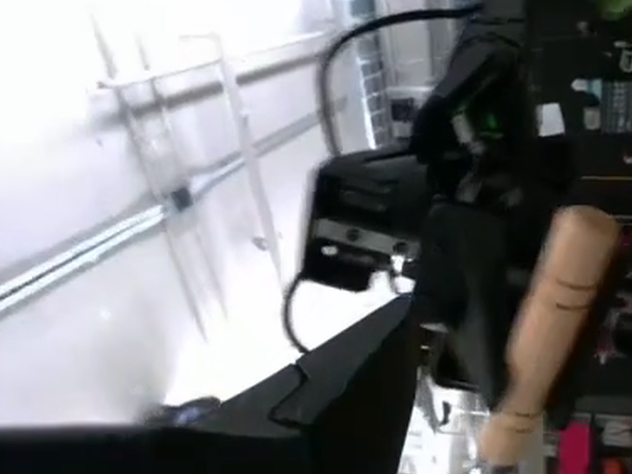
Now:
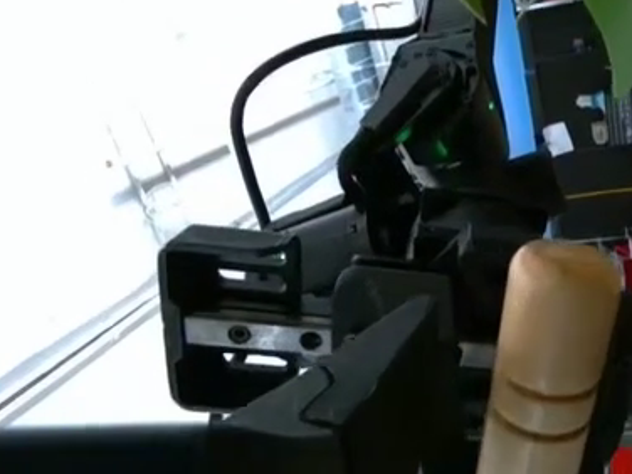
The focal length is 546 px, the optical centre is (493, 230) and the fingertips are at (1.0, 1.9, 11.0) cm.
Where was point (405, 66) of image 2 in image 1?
[470, 47]
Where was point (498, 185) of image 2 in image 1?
[530, 158]
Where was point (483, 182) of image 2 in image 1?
[518, 153]
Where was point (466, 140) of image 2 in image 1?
[511, 117]
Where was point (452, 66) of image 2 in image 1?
[508, 53]
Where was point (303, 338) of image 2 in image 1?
[396, 245]
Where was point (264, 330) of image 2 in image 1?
[370, 235]
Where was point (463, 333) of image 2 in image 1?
[509, 257]
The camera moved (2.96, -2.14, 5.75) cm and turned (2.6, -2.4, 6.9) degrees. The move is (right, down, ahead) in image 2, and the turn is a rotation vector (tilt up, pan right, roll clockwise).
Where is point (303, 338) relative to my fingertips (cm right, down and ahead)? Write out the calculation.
In image 1: (396, 245)
Lens distortion: small
Corrected for the turn = (396, 245) rotated by (-2.6, 2.4, -6.9) degrees = (423, 280)
Disparity in x = 423 − 303 = 120 px
Pixels from centre = 423 − 493 = -70 px
Depth = (focal length × move right − pixels from centre × move ahead) ÷ disparity = (546 × 2.96 − (-70) × 5.75) ÷ 120 = (1616.16 − (-402.5)) ÷ 120 = 2018.66 ÷ 120 = 16.8 cm
Right of the camera = (x − centre x) × depth ÷ focal length = (303 − 493) × 16.8 ÷ 546 = -5.8 cm
Down from the camera = (y − centre y) × depth ÷ focal length = (338 − 230) × 16.8 ÷ 546 = 3.3 cm
From the fingertips = (right, down, depth) − fingertips = (-5.8, 3.3, 16.8) − (1.0, 1.9, 11.0) = (-6.8, 1.4, 5.8) cm
Between the fingers? no
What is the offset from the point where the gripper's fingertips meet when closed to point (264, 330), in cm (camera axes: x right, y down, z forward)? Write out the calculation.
In image 1: (370, 235)
Lens distortion: small
Corrected for the turn = (370, 235) rotated by (-2.6, 2.4, -6.9) degrees = (397, 273)
Disparity in x = 397 − 264 = 133 px
Pixels from centre = 397 − 493 = -96 px
Depth = (focal length × move right − pixels from centre × move ahead) ÷ disparity = (546 × 2.96 − (-96) × 5.75) ÷ 133 = (1616.16 − (-552)) ÷ 133 = 2168.16 ÷ 133 = 16.3 cm
Right of the camera = (x − centre x) × depth ÷ focal length = (264 − 493) × 16.3 ÷ 546 = -6.8 cm
Down from the camera = (y − centre y) × depth ÷ focal length = (330 − 230) × 16.3 ÷ 546 = 3.0 cm
From the fingertips = (right, down, depth) − fingertips = (-6.8, 3.0, 16.3) − (1.0, 1.9, 11.0) = (-7.8, 1.1, 5.3) cm
Between the fingers? no
